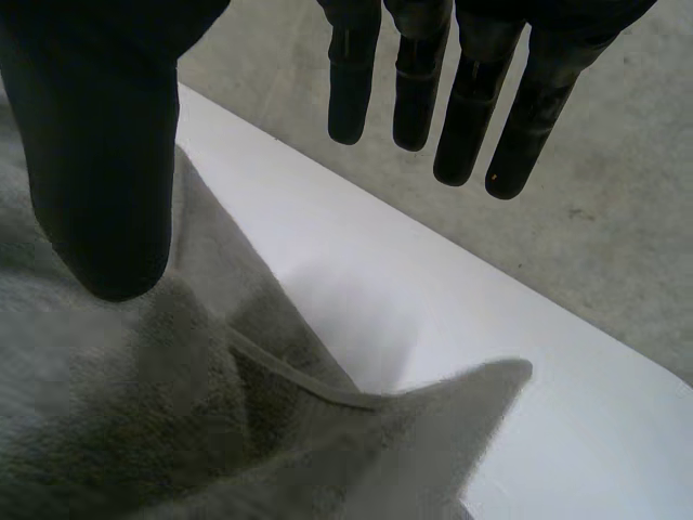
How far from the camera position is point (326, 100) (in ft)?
1.803

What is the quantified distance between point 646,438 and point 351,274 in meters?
0.290

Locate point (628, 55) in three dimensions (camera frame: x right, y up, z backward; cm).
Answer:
(29.5, 20.7, -43.5)

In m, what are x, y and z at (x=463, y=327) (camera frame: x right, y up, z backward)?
(0.110, -0.065, -0.389)

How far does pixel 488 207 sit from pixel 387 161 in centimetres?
13.9

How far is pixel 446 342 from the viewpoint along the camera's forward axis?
0.358 metres

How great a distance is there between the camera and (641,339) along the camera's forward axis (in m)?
0.515

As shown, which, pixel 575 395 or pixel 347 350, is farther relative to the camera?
pixel 575 395

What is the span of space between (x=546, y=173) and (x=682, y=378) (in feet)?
0.994

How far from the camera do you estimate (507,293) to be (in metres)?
0.491

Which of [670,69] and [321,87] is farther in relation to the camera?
[321,87]

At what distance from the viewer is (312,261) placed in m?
0.364

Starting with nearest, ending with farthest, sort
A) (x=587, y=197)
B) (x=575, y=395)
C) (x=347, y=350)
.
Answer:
(x=347, y=350), (x=575, y=395), (x=587, y=197)

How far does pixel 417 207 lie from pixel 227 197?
0.263 meters

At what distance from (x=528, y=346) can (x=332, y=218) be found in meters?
0.232

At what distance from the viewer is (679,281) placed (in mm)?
484

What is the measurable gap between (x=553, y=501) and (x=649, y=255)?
0.350 m

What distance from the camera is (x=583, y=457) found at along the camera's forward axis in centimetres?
30.8

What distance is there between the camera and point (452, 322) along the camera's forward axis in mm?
386

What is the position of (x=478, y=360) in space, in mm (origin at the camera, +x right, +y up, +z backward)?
(114, -87, -357)

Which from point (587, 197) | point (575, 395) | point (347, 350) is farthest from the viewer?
point (587, 197)

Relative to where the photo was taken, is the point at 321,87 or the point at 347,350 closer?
the point at 347,350

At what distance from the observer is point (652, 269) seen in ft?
1.604
